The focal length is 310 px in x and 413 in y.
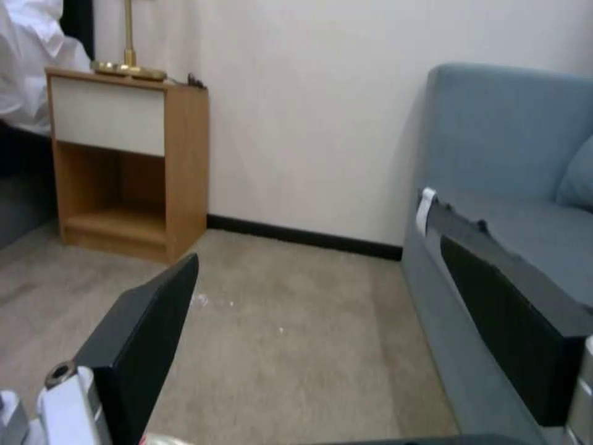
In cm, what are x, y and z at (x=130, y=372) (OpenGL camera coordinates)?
(-4.1, -2.9, -7.5)

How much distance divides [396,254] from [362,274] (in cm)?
21.6

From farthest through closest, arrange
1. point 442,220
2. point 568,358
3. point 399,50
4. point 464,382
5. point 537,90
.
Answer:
point 399,50, point 537,90, point 442,220, point 464,382, point 568,358

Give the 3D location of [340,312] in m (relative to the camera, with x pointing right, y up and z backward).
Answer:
(0.132, -0.210, -0.910)

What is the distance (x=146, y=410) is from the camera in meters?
0.083

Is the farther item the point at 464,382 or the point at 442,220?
the point at 442,220

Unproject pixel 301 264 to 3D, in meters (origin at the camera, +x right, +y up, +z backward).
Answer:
(0.020, -0.129, -1.134)

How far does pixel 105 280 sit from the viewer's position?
899 millimetres

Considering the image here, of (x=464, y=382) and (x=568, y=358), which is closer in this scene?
(x=568, y=358)

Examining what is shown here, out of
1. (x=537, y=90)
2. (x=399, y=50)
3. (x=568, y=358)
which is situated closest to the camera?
(x=568, y=358)

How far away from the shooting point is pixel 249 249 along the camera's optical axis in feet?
3.916

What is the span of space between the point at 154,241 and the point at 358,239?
2.522ft

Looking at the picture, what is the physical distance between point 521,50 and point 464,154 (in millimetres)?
374

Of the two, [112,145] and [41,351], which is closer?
[41,351]

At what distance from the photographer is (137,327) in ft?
0.261

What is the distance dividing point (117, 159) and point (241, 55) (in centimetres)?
61.0

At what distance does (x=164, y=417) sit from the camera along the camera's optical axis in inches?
21.90

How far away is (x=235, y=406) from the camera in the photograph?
59.4cm

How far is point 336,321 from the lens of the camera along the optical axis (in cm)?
86.7

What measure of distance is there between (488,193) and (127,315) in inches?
42.91

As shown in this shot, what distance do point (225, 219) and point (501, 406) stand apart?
1.077 metres

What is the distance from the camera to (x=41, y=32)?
0.993 m

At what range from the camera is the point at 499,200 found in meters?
0.798
